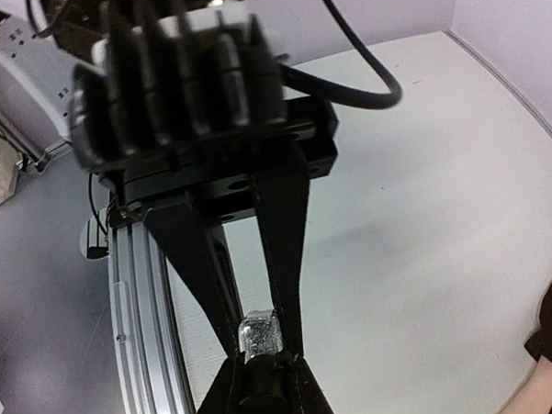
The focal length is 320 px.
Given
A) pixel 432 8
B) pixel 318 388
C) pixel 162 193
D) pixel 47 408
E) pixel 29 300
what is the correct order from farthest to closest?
pixel 432 8
pixel 29 300
pixel 47 408
pixel 162 193
pixel 318 388

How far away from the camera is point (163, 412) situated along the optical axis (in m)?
0.317

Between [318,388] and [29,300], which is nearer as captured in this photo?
[318,388]

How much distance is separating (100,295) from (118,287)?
0.138ft

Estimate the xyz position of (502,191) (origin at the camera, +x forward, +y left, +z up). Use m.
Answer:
(0.396, -0.345, 0.024)

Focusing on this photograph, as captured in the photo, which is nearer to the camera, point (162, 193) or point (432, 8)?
point (162, 193)

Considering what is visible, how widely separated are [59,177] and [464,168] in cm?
77.7

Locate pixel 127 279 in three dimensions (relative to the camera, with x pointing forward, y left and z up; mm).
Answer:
(418, 216, -106)

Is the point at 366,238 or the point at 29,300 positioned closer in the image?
the point at 366,238

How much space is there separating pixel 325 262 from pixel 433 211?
17.0 cm

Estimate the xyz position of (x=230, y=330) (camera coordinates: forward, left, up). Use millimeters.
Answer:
(115, 17, -48)

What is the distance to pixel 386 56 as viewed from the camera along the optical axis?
589 mm

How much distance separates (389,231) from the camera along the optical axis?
1.318 ft

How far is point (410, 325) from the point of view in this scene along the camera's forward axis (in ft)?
1.106

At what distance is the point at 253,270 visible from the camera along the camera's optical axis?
407 millimetres

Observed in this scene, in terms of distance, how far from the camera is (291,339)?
118 millimetres

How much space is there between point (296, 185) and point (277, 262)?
29mm

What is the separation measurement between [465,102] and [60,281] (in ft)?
2.591

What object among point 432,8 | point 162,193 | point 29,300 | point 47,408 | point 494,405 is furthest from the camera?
point 432,8

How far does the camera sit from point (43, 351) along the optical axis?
0.383 meters

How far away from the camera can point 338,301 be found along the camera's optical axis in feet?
1.210

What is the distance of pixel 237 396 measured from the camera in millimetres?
69

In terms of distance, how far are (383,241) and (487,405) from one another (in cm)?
25.5
